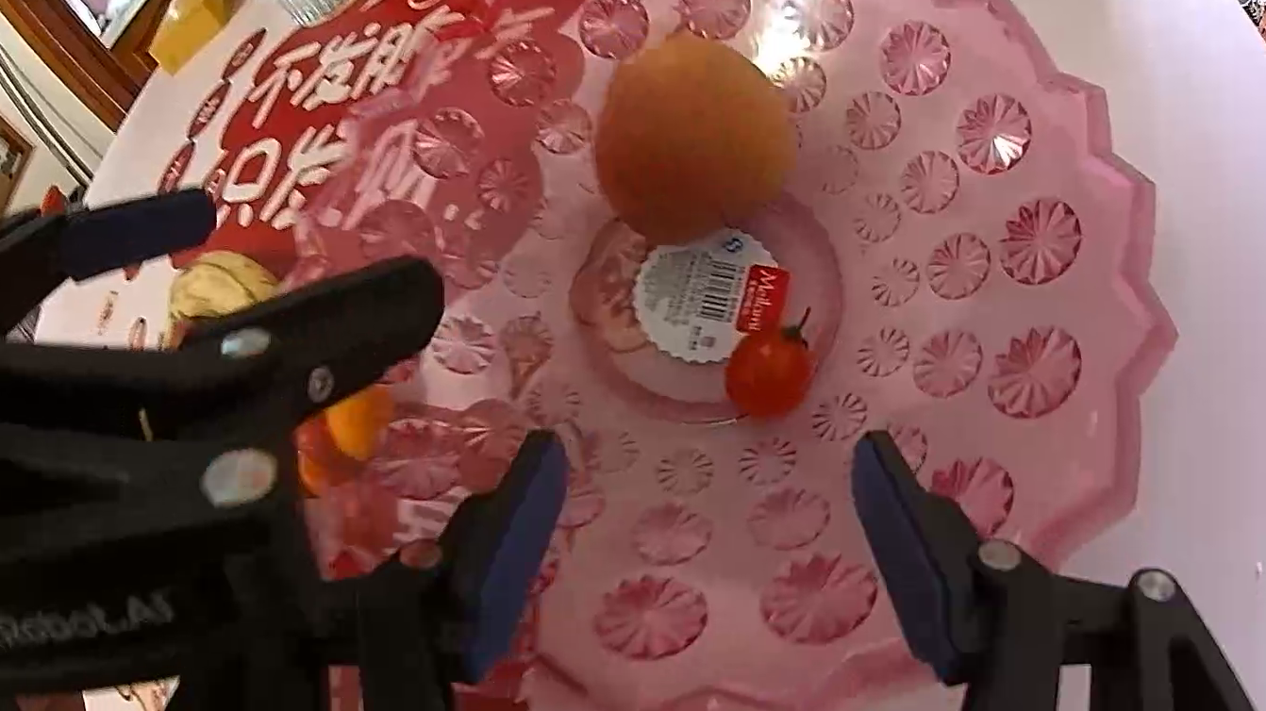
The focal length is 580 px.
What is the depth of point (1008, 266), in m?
0.165
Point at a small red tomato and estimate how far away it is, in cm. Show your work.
Pixel: (771, 367)
Edge pixels: (726, 369), (813, 361)
Span in the image = sqrt((813 - 726)^2 + (369 - 361)^2) = 87 px
Real span ≈ 2.7 cm
Depth = focal length * real span / span in the image = 580 * 2.7 / 87 = 18.0 cm
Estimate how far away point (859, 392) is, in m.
0.181
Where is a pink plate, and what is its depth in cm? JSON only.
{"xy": [959, 226], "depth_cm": 18.2}
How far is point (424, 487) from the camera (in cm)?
19.3
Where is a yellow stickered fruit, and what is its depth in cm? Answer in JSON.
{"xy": [692, 133], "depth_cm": 17.6}
